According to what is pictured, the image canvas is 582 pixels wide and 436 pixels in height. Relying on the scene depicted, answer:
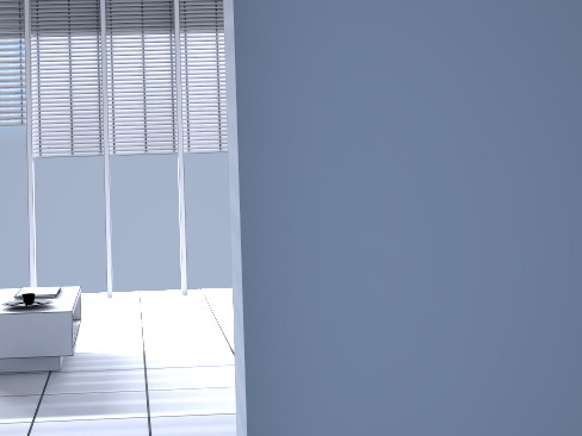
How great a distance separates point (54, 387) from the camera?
6298 mm

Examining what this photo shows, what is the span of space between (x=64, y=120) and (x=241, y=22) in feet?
21.0

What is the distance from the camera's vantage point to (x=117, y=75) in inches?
392

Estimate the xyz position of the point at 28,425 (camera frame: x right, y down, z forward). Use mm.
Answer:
(-1351, 1065, 5450)

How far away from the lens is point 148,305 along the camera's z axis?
372 inches

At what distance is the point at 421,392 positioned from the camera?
4.02 metres

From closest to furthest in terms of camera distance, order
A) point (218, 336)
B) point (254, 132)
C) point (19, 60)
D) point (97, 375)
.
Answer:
point (254, 132) < point (97, 375) < point (218, 336) < point (19, 60)

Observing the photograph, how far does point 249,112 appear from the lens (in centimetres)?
386

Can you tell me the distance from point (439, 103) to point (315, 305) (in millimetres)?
879

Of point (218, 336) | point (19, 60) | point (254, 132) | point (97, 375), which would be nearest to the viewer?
point (254, 132)

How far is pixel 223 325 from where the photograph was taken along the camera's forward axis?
8363mm

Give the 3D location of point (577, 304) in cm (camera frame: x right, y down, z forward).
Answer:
(105, 31, 409)

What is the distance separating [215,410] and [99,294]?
4658 millimetres

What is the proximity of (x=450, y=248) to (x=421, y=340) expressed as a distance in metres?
0.35

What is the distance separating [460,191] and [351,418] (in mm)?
925

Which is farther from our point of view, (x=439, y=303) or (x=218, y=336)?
(x=218, y=336)

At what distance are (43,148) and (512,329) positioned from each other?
6720 mm

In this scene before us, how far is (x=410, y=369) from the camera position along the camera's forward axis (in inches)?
158

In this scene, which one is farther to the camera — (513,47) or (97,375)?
(97,375)

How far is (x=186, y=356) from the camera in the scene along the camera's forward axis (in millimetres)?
7172

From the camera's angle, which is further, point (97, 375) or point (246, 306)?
point (97, 375)

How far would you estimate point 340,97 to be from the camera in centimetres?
391

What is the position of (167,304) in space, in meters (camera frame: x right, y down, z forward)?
(-1.11, 0.77, 9.51)
